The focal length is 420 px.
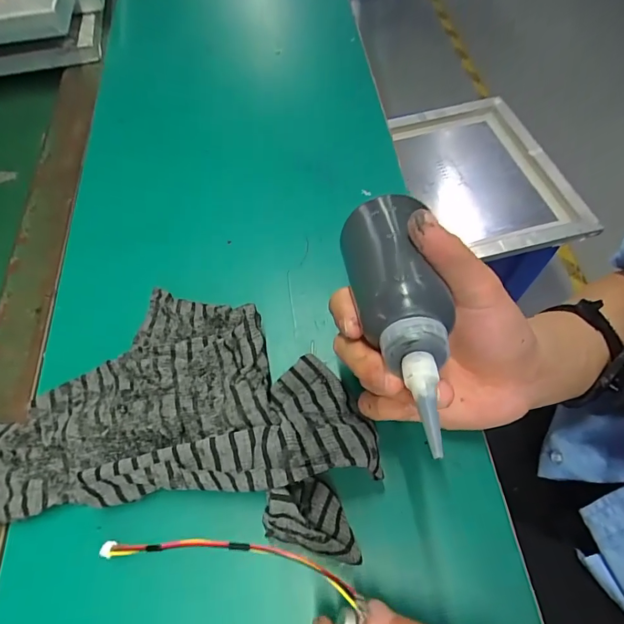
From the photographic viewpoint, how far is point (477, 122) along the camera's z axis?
0.97m

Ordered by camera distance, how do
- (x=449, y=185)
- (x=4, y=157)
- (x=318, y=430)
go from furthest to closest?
(x=449, y=185) > (x=4, y=157) > (x=318, y=430)

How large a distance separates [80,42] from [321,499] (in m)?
0.58

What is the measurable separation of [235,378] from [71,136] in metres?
0.34

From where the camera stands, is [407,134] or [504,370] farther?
[407,134]

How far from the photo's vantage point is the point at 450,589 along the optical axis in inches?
9.59

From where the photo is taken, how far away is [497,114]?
3.223 feet

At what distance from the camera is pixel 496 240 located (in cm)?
78.6

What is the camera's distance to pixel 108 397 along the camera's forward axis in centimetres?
28.3

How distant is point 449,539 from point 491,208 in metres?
0.74

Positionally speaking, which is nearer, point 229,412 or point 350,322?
point 350,322

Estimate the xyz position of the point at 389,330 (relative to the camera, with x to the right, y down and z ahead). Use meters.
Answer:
(0.035, 0.008, 0.189)

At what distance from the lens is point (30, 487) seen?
0.860ft

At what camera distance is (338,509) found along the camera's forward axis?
245 millimetres

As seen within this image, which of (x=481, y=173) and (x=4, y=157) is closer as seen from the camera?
(x=4, y=157)

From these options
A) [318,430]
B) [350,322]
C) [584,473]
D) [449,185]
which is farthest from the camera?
[449,185]

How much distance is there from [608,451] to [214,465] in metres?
0.30

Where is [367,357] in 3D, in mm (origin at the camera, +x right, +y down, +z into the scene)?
(27, 23, 207)

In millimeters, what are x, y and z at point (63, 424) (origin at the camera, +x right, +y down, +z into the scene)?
(-166, 75, 282)

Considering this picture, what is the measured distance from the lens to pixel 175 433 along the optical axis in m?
0.27

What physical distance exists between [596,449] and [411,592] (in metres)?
0.20

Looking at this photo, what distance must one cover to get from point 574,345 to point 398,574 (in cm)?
19.1

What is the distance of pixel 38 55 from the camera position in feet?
1.59
